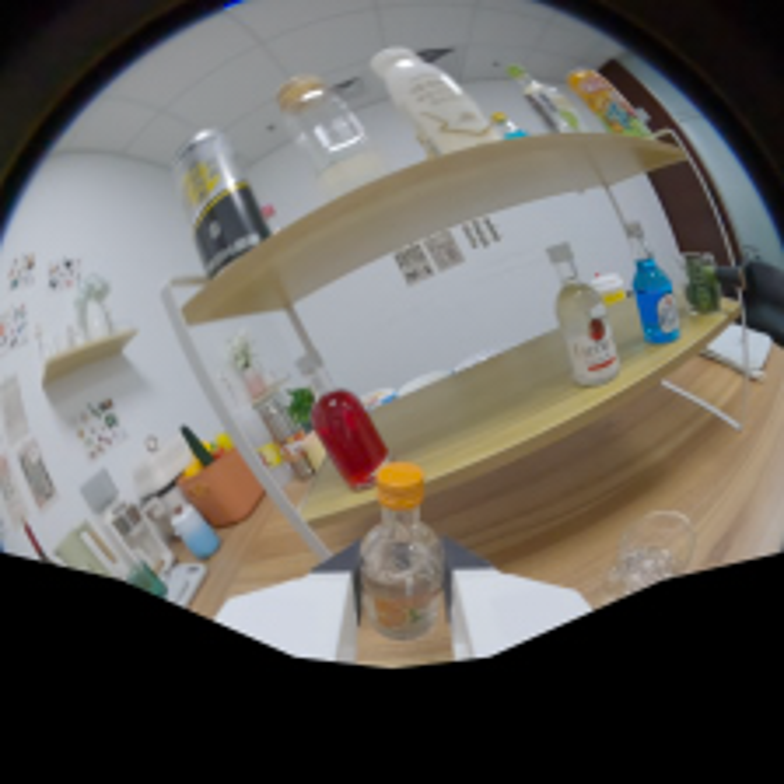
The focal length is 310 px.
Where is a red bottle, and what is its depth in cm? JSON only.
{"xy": [348, 432], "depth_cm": 19.5}
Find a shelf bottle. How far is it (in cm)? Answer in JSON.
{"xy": [586, 330], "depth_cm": 16.5}
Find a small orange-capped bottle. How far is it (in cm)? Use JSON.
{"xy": [400, 561], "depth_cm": 9.6}
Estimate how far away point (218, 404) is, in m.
0.173
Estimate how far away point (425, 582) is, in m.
0.096
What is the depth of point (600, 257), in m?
1.716
